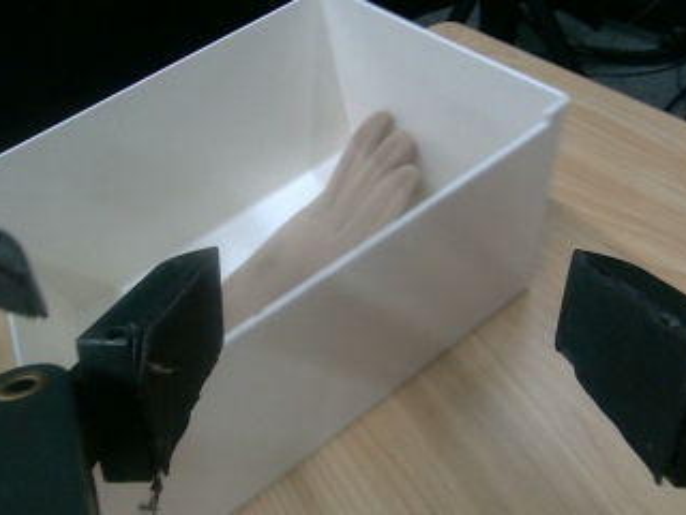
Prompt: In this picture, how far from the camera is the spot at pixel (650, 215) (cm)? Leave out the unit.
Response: 32.6

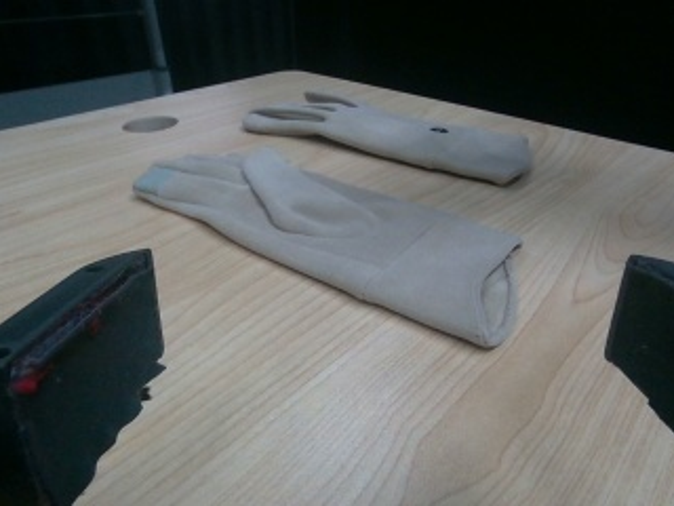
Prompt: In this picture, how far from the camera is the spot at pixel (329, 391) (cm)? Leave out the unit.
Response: 16.6

